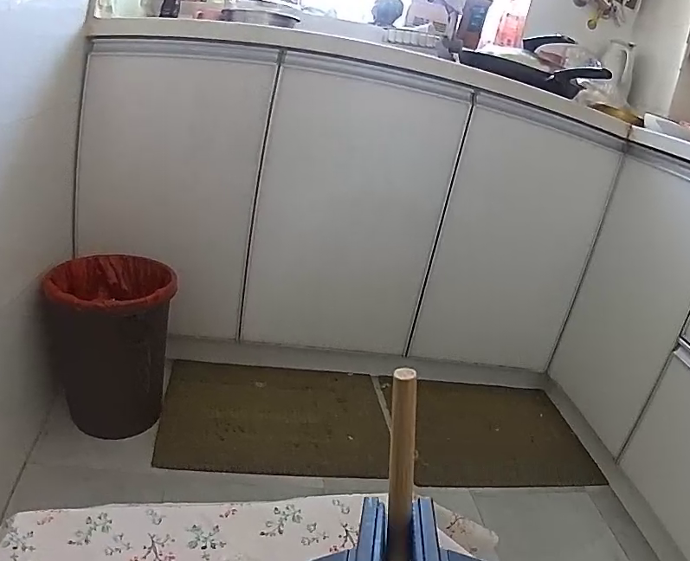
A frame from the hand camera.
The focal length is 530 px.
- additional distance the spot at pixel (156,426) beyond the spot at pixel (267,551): 55 cm.
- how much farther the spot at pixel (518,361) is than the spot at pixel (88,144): 34 cm.
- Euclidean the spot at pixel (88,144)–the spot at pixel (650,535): 143 cm.
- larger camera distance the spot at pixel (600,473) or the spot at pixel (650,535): The spot at pixel (600,473).
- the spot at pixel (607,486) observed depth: 106 cm.
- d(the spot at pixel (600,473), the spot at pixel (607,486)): 4 cm.
